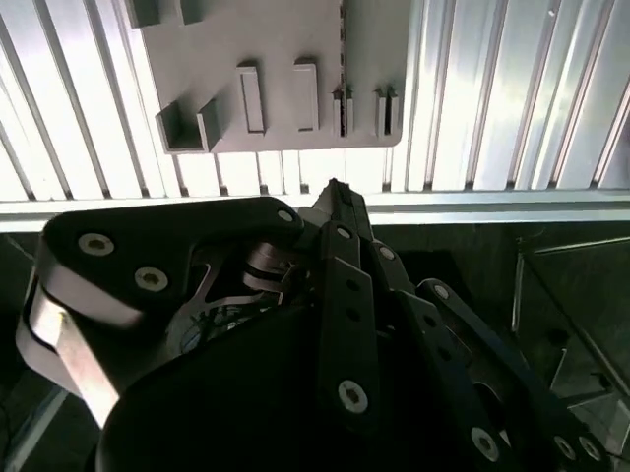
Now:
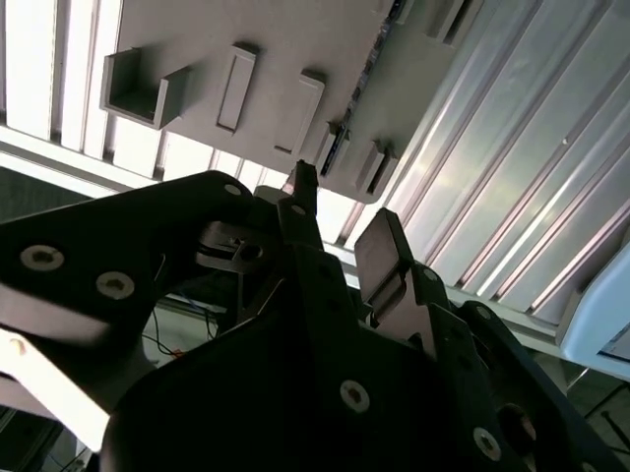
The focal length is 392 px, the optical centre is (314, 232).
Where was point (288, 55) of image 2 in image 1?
[280, 55]
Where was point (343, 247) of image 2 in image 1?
[390, 192]
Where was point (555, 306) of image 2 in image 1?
[618, 171]
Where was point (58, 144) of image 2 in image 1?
[148, 197]
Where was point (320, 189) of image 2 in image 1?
[345, 149]
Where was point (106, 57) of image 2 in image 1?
[156, 116]
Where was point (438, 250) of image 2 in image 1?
[475, 162]
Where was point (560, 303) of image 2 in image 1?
[621, 167]
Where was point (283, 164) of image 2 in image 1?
[311, 141]
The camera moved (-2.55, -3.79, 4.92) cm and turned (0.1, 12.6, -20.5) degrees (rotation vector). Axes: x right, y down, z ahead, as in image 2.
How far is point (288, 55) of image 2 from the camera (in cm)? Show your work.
In image 1: (280, 55)
Lens distortion: small
Corrected for the turn = (280, 55) rotated by (-0.1, -12.6, 20.5) degrees = (259, 35)
Disparity in x = 259 - 288 = -29 px
Pixels from centre = 259 - 314 = -55 px
Depth = (focal length * move right - pixels from centre * move ahead) / disparity = (392 * (-2.55) - (-55) * 4.92) / (-29) = (-999.6 - (-270.6)) / (-29) = -729 / (-29) = 25.1 cm
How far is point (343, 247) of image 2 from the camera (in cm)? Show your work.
In image 1: (390, 192)
Lens distortion: small
Corrected for the turn = (390, 192) rotated by (-0.1, -12.6, 20.5) degrees = (313, 207)
Disparity in y = 207 - 247 = -40 px
Pixels from centre = 207 - 232 = -25 px
Depth = (focal length * move down - pixels from centre * move ahead) / disparity = (392 * (-3.79) - (-25) * 4.92) / (-40) = (-1485.68 - (-123)) / (-40) = -1362.68 / (-40) = 34.1 cm
